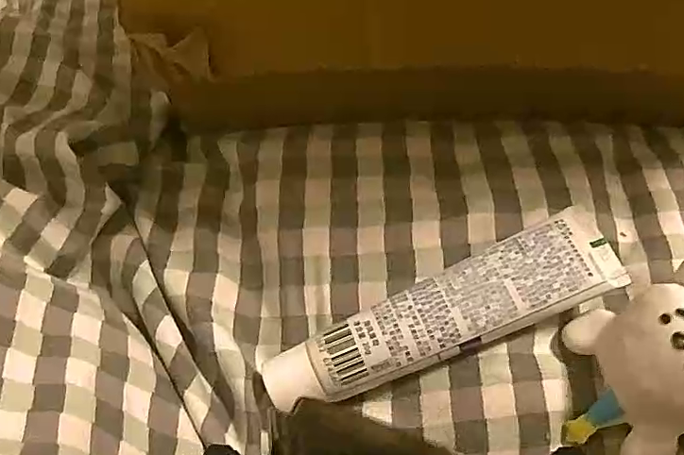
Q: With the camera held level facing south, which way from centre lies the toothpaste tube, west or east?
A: West.
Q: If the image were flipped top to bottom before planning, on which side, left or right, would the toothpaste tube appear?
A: Right.
